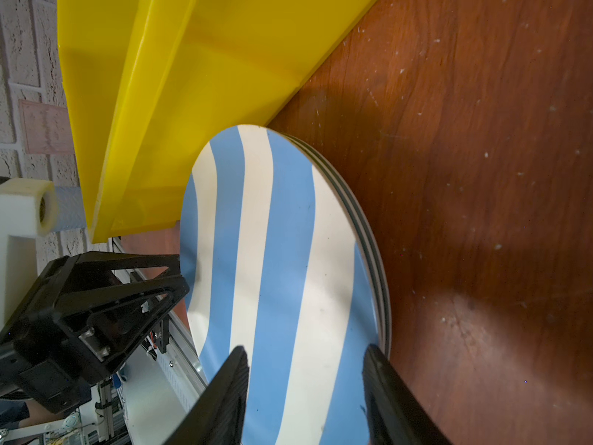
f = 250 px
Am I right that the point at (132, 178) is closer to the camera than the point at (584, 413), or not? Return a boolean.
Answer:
False
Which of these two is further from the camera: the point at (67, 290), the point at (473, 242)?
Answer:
The point at (67, 290)
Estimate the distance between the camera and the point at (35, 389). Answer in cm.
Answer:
18.1 cm
